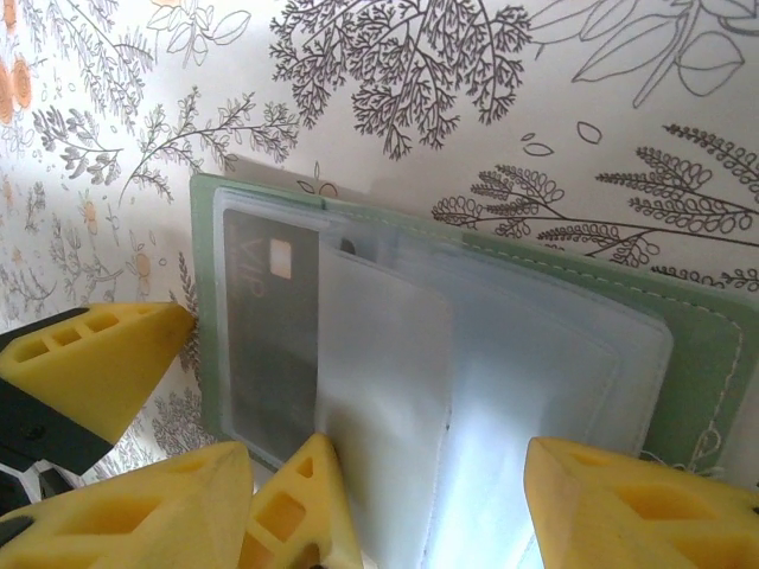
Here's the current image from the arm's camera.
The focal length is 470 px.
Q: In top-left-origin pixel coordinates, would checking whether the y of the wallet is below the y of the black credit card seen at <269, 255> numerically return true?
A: no
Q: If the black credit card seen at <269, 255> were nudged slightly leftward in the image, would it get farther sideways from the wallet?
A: yes
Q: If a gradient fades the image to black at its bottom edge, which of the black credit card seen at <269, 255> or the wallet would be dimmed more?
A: the wallet
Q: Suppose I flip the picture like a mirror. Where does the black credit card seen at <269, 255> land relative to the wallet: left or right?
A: right
